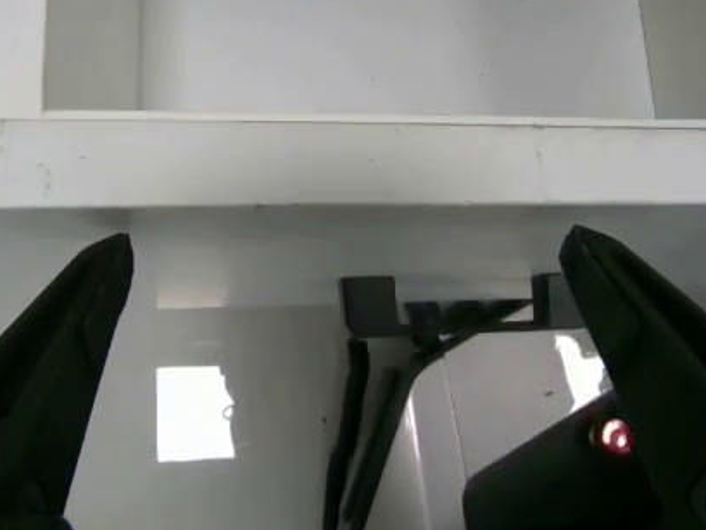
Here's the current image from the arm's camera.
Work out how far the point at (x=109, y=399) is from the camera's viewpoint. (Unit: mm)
about 580 mm

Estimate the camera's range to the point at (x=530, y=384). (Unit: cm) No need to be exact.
about 43 cm

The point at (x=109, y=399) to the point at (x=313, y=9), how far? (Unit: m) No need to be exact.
about 0.47 m

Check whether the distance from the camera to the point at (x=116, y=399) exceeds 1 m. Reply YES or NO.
NO

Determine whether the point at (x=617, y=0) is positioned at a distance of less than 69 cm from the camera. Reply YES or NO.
YES

